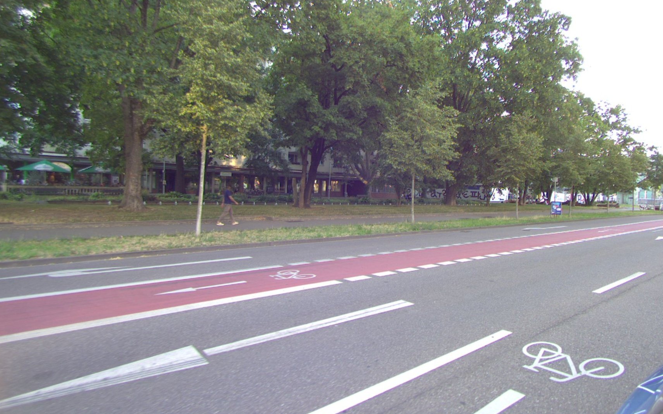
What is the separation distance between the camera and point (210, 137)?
12769 millimetres

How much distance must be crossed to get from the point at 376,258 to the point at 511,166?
18950 millimetres

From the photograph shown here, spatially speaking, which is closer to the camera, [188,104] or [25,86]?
[188,104]

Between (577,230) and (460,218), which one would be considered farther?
(460,218)

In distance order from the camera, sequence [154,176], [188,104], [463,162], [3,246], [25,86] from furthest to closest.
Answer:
[154,176], [463,162], [25,86], [188,104], [3,246]

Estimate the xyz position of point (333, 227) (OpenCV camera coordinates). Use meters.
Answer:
(0.09, 0.81, 16.14)

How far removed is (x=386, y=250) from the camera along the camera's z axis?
413 inches

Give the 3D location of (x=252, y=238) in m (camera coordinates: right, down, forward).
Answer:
(-2.45, 0.94, 12.08)

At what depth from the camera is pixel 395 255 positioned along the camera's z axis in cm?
964

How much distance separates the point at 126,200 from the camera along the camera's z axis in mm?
17326

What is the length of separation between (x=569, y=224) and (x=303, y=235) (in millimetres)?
17368

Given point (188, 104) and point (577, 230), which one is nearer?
point (188, 104)

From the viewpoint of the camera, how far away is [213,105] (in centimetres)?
1087

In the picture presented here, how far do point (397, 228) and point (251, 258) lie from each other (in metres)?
8.39

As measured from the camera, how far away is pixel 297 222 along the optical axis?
684 inches

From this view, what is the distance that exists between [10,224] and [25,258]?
5660mm

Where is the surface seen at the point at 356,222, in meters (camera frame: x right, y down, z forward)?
(1.21, 0.71, 18.62)

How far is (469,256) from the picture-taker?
9.61 meters

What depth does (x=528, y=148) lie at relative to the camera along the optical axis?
23716 mm

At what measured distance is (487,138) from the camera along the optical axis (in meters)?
26.4

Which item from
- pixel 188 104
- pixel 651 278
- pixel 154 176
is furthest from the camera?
pixel 154 176

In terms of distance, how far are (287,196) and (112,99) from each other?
15912 millimetres

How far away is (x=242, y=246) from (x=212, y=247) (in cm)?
85
